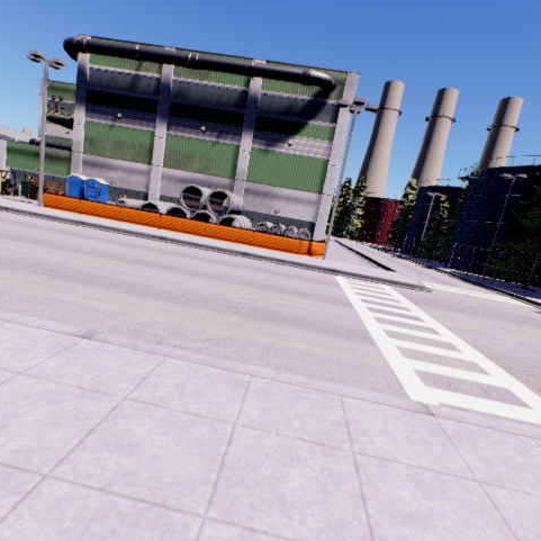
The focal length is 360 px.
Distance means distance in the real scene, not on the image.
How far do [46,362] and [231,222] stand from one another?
93.9ft

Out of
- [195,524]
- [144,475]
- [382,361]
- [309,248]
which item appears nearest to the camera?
[195,524]

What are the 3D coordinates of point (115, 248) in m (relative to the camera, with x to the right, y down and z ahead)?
(-6.76, -0.95, 15.39)

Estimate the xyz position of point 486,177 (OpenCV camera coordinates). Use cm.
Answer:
(2534, -1084, 4462)

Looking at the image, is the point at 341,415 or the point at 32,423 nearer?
the point at 32,423

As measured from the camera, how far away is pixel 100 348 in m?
4.90

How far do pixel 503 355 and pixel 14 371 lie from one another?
423 inches

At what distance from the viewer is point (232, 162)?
33427 mm

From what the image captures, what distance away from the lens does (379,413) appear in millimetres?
4604

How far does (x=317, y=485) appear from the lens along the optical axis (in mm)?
3064

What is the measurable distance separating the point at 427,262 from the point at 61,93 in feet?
183

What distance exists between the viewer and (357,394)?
16.3ft

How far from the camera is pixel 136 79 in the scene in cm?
3333

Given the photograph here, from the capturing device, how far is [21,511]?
7.35 ft

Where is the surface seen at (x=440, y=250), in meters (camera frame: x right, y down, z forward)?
(26.97, -3.04, 59.26)

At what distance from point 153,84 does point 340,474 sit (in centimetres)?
3704

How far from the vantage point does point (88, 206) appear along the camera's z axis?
25.5 metres

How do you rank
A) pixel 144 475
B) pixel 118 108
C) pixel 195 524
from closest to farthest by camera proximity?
pixel 195 524, pixel 144 475, pixel 118 108

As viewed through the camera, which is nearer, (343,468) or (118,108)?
(343,468)

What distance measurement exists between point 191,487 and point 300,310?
25.6 feet

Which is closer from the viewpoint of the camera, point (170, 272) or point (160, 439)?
point (160, 439)

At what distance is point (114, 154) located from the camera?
3422 centimetres

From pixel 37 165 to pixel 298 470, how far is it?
41.1 meters
